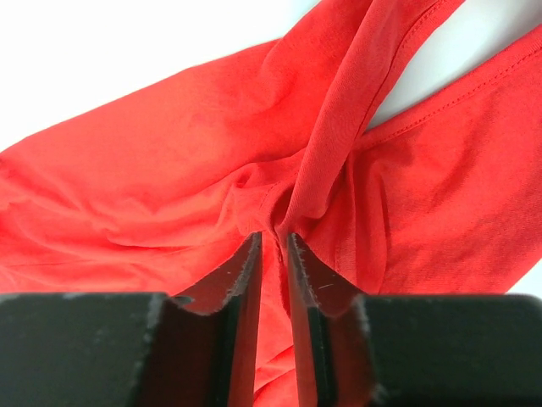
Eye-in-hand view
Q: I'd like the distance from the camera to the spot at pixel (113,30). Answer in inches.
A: 10 in
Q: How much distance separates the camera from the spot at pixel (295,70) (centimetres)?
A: 18 cm
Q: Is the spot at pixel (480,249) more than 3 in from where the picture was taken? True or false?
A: true
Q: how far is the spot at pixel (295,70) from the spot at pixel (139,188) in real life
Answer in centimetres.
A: 15 cm
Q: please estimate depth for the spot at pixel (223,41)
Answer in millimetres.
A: 207 mm
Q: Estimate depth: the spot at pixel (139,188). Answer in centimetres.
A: 26 cm
